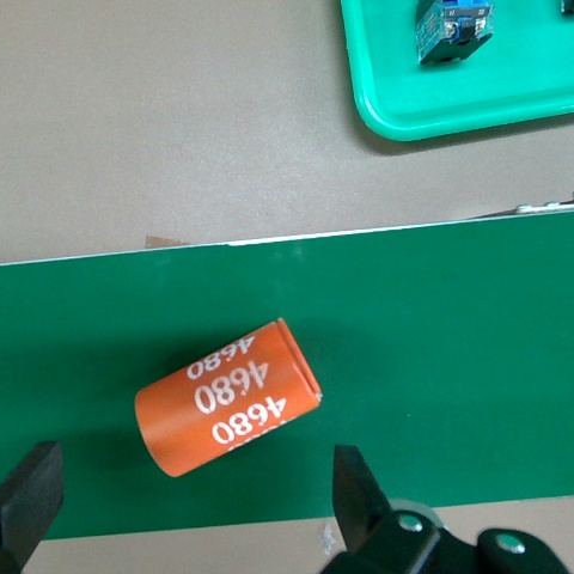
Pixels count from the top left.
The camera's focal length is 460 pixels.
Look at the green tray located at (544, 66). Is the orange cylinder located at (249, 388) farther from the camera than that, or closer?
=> closer
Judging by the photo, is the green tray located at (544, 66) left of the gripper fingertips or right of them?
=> right
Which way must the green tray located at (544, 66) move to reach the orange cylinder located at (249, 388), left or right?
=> left
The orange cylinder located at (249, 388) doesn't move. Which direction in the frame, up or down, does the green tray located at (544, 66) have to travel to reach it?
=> down
